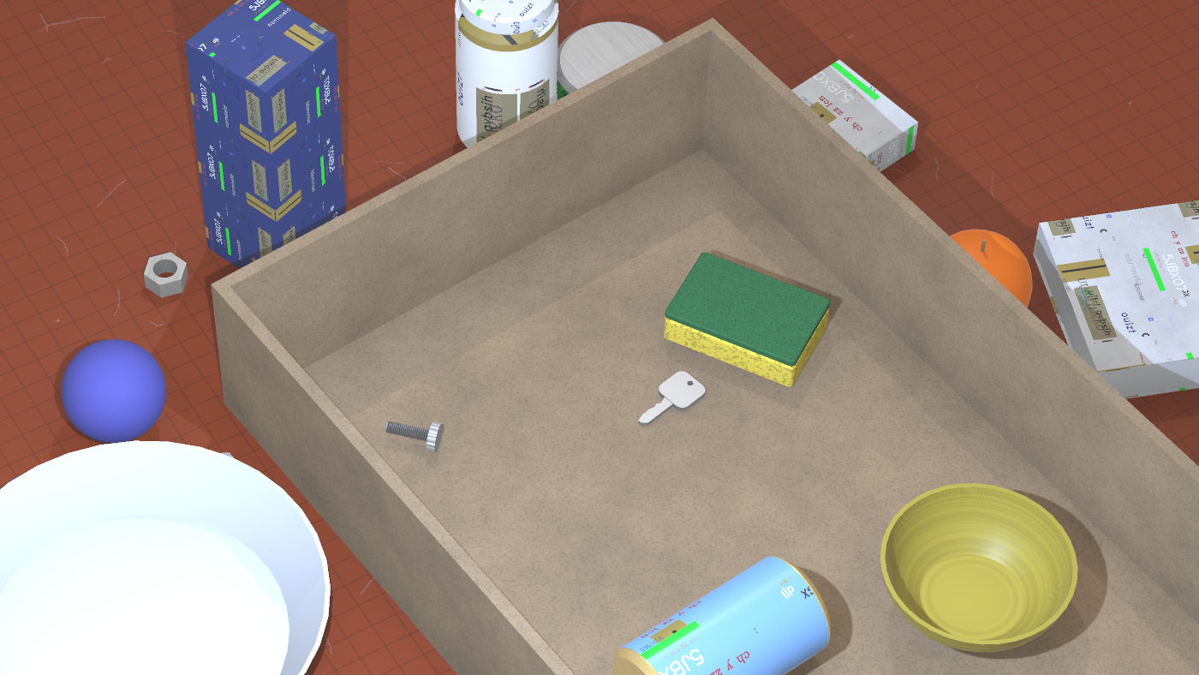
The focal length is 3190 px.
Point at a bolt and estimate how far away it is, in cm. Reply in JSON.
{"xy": [419, 433], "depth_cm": 205.2}
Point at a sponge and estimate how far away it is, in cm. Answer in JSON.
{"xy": [746, 319], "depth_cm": 209.8}
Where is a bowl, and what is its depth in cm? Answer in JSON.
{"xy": [978, 567], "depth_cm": 200.5}
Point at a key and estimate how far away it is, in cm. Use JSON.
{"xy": [675, 396], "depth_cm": 208.7}
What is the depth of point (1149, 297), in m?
2.114
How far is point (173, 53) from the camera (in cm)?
228.3
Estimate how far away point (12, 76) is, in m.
2.265
